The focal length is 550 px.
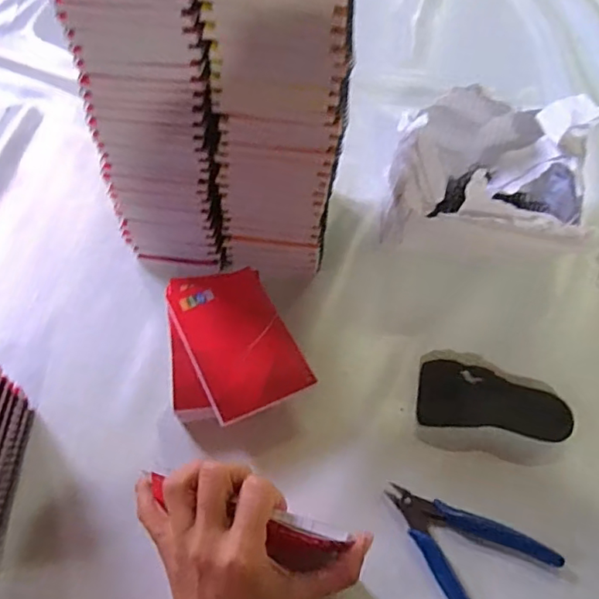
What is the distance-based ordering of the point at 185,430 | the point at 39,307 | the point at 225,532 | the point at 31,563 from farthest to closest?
the point at 39,307, the point at 185,430, the point at 31,563, the point at 225,532

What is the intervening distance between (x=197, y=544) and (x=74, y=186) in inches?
16.73

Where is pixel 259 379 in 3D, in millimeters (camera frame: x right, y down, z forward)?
(-32, 63, 428)

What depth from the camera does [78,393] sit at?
0.447 meters

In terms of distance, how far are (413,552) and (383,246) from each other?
28.5 centimetres

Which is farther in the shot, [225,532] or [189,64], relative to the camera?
[189,64]

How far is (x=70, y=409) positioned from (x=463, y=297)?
36.9 cm

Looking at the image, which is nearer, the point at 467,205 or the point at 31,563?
the point at 31,563

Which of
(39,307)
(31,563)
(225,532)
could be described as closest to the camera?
(225,532)

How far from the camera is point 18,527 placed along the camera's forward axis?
0.385m

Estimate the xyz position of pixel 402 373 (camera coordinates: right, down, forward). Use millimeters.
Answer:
(89, 65, 479)

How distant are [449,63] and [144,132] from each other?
1.744 feet

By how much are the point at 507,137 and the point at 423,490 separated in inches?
14.59

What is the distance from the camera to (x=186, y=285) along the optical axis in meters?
0.484

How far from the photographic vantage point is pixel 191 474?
0.319 meters

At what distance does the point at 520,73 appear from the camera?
2.484 feet

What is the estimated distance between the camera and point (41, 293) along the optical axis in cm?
50.7

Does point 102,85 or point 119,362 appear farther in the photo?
point 119,362

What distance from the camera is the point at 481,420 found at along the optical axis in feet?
1.473

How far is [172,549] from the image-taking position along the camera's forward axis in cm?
32.4

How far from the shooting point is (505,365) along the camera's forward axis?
0.497 metres

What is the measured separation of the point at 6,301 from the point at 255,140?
279 millimetres

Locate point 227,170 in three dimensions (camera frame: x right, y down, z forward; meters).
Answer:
(-0.058, -0.103, 0.440)
